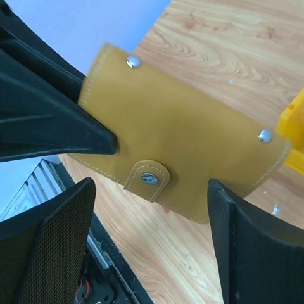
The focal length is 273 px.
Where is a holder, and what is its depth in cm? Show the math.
Pixel: (181, 140)
Edge pixels: (80, 96), (255, 189)
Span in the image = √((255 - 80)² + (189 - 96)²) = 198 px
Physical span ≈ 10.4 cm
Distance from the camera = focal length × physical span / span in the image = 273 × 10.4 / 198 = 14.3 cm
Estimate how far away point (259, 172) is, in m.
0.142
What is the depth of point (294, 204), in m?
0.358
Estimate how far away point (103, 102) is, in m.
0.132
